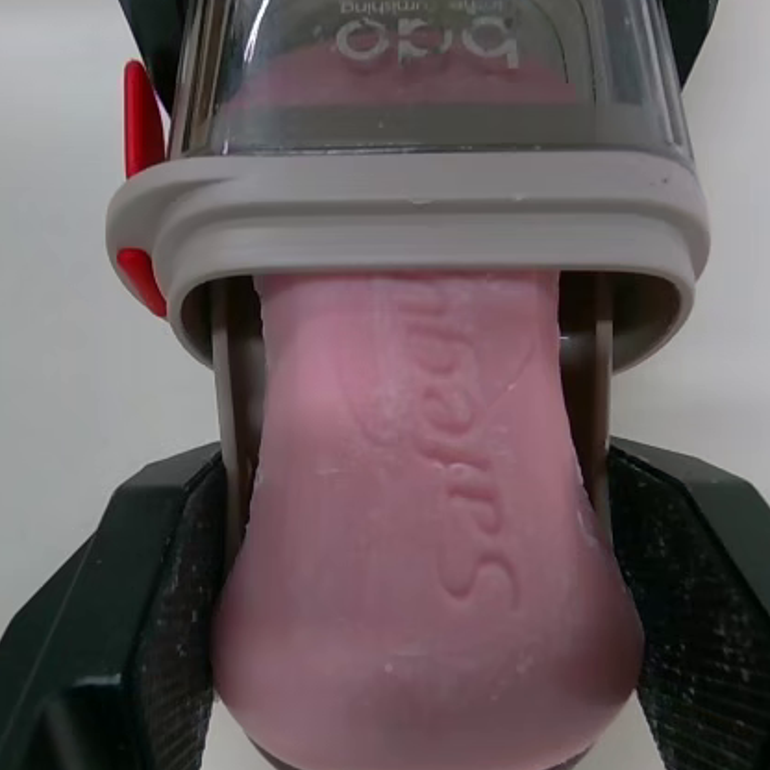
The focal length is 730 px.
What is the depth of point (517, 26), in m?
0.083
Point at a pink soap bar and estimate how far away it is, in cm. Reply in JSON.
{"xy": [426, 622], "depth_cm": 7.1}
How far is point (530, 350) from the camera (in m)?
0.079
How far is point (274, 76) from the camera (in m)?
0.082
